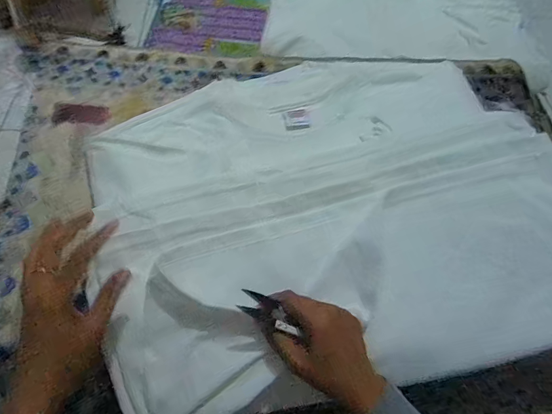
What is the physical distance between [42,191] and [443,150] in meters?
0.513

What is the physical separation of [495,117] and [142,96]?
0.476 meters

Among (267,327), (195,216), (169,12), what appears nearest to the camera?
(267,327)

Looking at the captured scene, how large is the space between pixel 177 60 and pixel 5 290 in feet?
1.262

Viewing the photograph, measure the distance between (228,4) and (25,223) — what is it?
1117mm

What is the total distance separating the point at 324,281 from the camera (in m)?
0.428

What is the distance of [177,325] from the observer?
379mm

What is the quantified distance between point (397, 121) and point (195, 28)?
970 millimetres

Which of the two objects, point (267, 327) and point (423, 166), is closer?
point (267, 327)

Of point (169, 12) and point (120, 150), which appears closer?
point (120, 150)

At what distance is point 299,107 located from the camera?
52.2cm

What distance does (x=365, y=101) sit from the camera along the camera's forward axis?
21.18 inches

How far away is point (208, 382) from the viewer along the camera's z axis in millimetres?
384

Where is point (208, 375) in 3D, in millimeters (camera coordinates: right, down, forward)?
(-72, 178, 385)

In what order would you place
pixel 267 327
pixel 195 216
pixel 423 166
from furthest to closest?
1. pixel 423 166
2. pixel 195 216
3. pixel 267 327

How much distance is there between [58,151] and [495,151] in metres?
0.563

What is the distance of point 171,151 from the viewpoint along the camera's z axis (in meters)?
0.458

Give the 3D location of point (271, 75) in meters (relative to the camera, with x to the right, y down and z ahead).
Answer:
(-0.009, -0.188, 0.538)

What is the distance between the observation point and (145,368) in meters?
0.367

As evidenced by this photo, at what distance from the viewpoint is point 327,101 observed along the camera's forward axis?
1.747 feet

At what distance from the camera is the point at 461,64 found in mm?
621

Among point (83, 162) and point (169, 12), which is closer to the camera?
point (83, 162)

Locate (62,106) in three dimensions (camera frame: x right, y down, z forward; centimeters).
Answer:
(-29.3, -13.7, 48.3)
